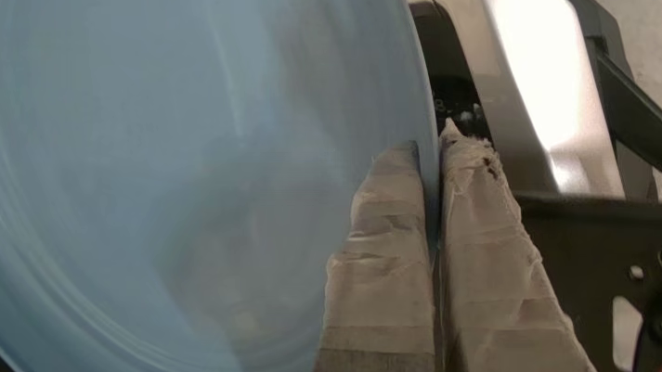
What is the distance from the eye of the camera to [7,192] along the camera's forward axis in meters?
0.218

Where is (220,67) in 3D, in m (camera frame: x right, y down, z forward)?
(-0.034, -0.037, 0.189)

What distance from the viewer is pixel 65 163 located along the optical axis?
21.7 cm

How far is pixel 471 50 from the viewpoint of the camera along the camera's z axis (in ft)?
1.453

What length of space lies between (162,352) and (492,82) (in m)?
0.321

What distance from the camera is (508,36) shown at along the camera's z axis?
43.7 centimetres

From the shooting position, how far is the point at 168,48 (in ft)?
0.637

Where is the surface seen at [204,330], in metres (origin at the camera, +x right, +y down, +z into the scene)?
(-0.044, 0.051, 0.215)

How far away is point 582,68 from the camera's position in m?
0.436

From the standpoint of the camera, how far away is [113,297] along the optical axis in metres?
0.222

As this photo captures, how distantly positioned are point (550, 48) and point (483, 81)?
2.18 inches

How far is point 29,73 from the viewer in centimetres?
20.7

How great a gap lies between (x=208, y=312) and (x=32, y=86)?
0.317 ft

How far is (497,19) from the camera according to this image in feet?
1.433

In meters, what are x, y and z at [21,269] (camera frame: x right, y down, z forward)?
(-0.108, 0.029, 0.218)
